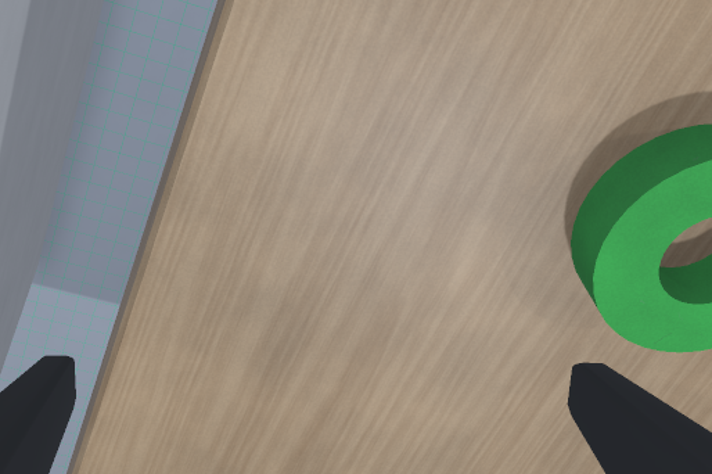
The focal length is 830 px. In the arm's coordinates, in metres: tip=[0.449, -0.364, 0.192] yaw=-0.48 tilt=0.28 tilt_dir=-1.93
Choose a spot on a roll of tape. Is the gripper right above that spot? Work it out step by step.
Roll of tape: pixel (639, 236)
Going straight down, the gripper lands at: (284, 80)
Offset right in the picture ≈ 0.102 m
Offset up in the picture ≈ -0.039 m
Picture right, in the arm's axes = (cos(yaw), sin(yaw)) = (cos(-0.48), sin(-0.48)) = (0.887, -0.462)
Picture up, in the arm's axes = (-sin(yaw), cos(yaw)) = (0.462, 0.887)
Move = offset right × picture right + offset up × picture up = 0.102 × (0.887, -0.462) + (-0.039) × (0.462, 0.887) = (0.072, -0.082) m
Goal = tip + move = (0.449, -0.364) + (0.072, -0.082) = (0.521, -0.446) m
Length of the move = √(0.072² + (-0.082)²) = 0.109 m
Lined up (within 0.02 m)? 0.109 ≥ 0.02, so no
